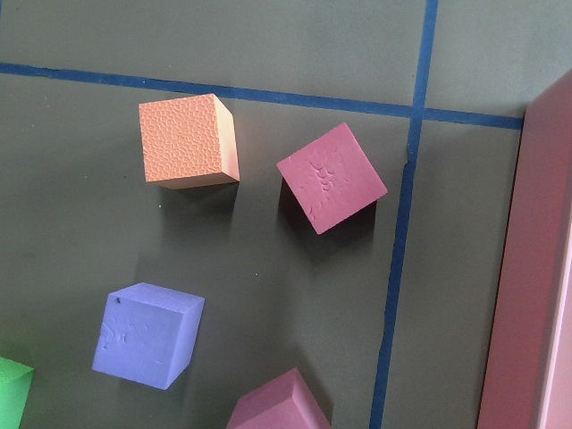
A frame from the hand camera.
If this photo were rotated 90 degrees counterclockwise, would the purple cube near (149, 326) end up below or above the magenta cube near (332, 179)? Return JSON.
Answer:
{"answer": "below"}
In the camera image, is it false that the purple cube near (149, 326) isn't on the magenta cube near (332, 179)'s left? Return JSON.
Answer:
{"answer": "yes"}
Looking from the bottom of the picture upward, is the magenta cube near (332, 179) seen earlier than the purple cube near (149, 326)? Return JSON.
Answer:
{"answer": "no"}
